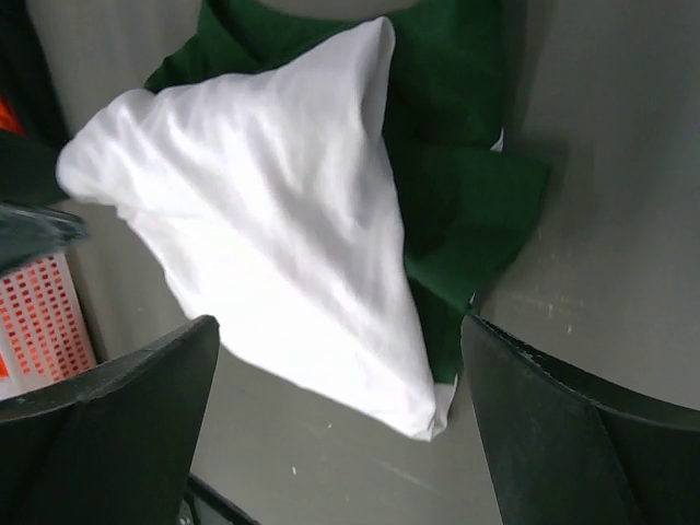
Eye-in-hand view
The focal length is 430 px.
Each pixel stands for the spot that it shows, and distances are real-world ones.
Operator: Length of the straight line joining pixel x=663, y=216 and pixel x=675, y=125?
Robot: About 34 millimetres.
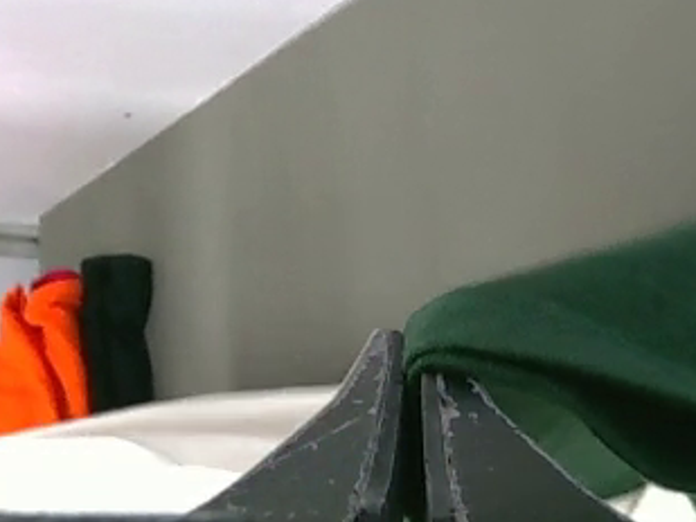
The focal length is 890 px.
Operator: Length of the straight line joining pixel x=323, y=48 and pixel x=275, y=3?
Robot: About 42 millimetres.
